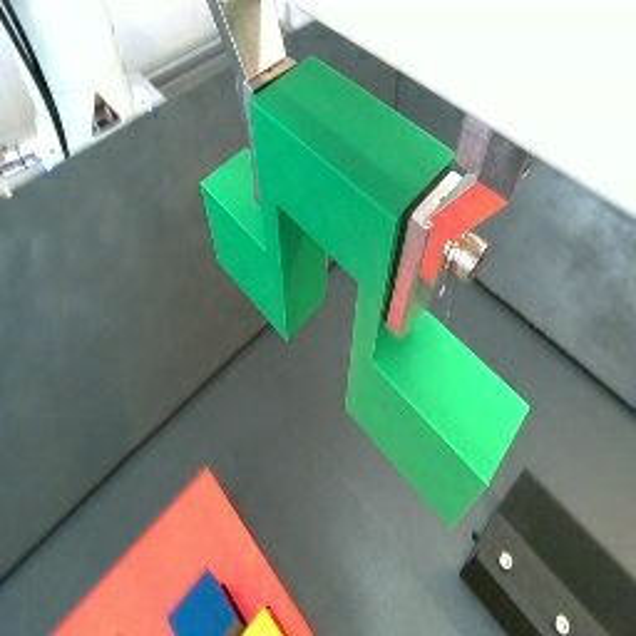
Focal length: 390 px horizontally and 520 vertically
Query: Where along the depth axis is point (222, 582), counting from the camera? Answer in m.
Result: 0.286
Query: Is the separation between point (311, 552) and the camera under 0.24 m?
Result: no
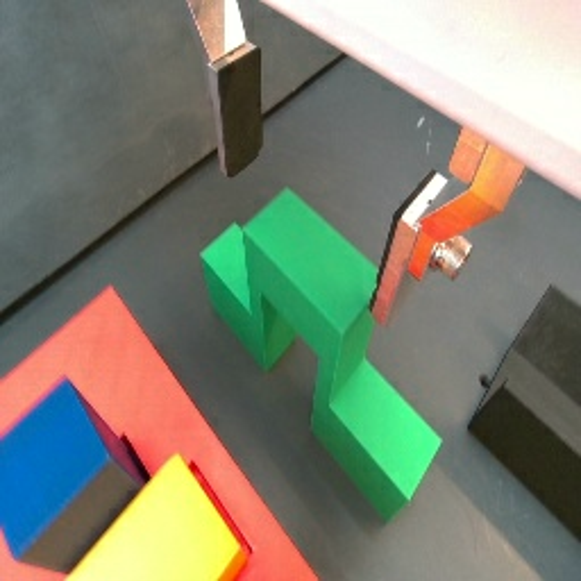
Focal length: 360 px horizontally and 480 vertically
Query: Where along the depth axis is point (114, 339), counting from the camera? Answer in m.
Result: 0.191
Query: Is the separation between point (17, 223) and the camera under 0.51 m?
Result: yes
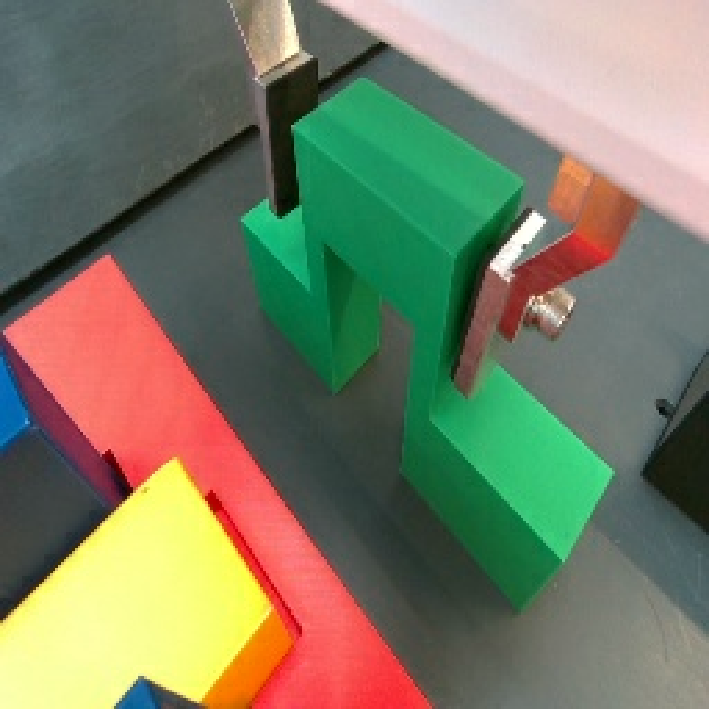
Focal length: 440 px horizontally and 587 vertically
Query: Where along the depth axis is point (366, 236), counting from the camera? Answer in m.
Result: 0.125
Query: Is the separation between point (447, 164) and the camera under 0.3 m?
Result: yes
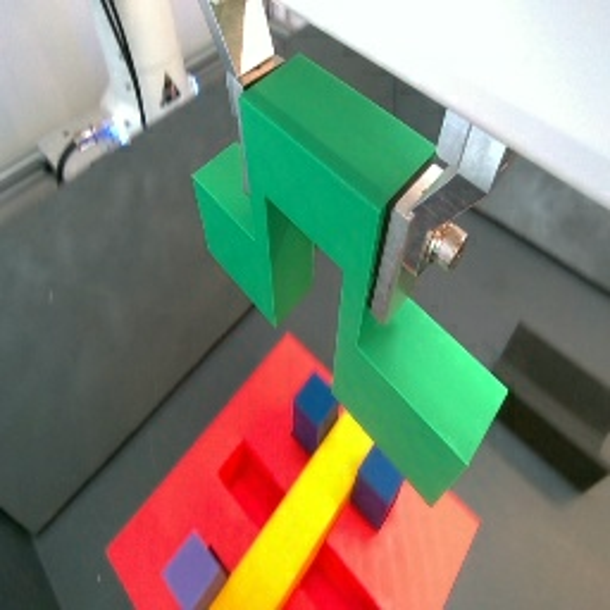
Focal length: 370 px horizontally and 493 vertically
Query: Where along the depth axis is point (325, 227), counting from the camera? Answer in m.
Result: 0.137
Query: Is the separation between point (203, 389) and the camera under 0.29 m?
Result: no
